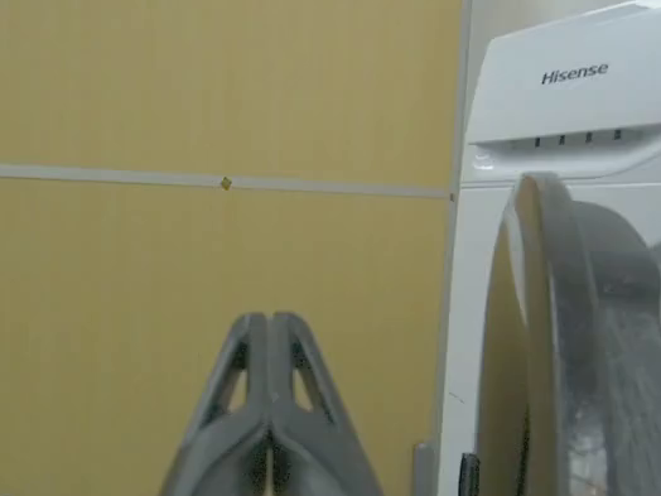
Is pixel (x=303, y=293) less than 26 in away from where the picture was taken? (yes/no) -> no
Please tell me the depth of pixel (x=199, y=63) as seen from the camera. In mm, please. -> I'd say 1024 mm.
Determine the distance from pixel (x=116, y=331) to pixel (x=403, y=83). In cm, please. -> About 70.4 cm apart.
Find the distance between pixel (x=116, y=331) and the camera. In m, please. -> 0.984 m or so.
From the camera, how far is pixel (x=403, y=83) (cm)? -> Somewhere near 123.1 cm.
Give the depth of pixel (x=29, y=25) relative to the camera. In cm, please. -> Approximately 88.9 cm.
